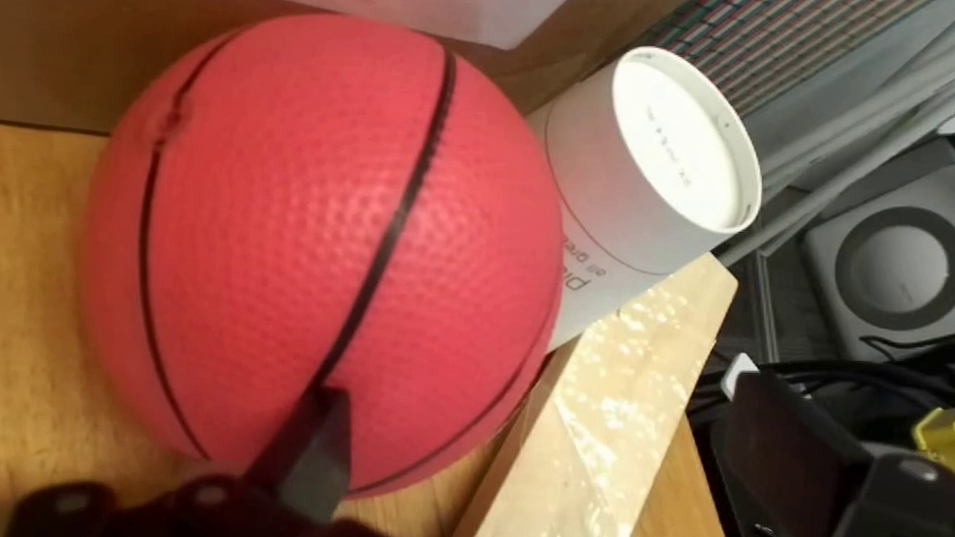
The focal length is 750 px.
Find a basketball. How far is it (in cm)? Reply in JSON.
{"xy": [329, 228], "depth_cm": 14.0}
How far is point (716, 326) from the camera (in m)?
0.31
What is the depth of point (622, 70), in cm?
21.6
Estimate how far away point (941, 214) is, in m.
2.05
